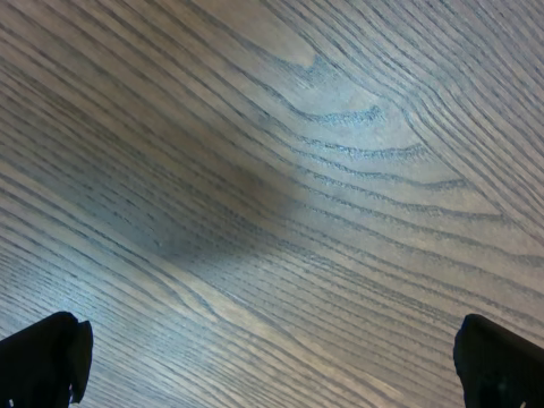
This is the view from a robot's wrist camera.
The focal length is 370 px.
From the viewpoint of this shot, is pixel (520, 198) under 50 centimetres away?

yes

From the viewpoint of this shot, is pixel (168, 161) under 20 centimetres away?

yes

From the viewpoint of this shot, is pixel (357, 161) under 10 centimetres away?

no

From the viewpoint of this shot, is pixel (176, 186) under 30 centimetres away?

yes

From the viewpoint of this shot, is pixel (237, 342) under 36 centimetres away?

yes

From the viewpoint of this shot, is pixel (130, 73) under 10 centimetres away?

no

